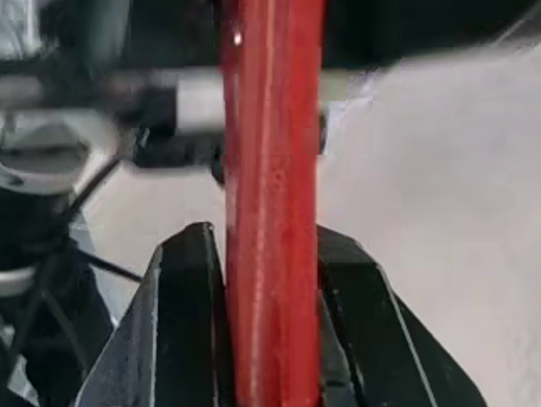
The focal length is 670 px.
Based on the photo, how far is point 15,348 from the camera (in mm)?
287

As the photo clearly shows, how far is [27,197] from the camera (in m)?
0.250

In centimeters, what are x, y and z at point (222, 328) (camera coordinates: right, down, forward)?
(-0.5, 1.3, 7.0)

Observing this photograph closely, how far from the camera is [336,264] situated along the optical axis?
78 millimetres

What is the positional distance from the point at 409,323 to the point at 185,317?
0.024 meters

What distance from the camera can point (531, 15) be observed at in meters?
0.080

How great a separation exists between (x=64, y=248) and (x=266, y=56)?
250 millimetres

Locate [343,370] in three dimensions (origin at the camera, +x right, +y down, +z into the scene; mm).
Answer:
(7, 16, 67)

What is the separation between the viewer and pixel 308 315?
62mm

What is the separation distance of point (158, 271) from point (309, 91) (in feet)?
0.094

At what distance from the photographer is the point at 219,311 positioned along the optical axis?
2.84 inches

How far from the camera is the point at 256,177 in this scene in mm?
61

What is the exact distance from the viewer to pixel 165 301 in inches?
2.84

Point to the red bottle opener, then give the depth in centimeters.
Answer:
(273, 333), 6.1 centimeters
